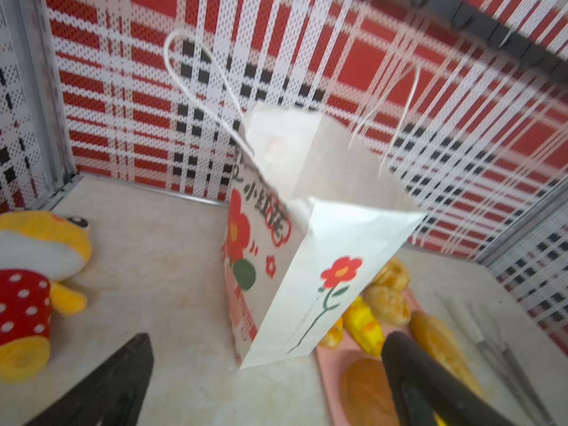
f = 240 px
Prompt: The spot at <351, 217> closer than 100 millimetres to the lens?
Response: no

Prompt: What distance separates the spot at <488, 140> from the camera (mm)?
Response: Approximately 593 millimetres.

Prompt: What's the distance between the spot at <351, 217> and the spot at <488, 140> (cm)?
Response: I'd say 61.8 centimetres.

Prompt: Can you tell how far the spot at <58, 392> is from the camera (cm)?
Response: About 23.7 centimetres from the camera.

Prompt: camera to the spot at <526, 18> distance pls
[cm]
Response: It's about 43.6 centimetres away.

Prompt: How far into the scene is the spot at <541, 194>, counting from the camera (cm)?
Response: Somewhere near 70.9 centimetres.

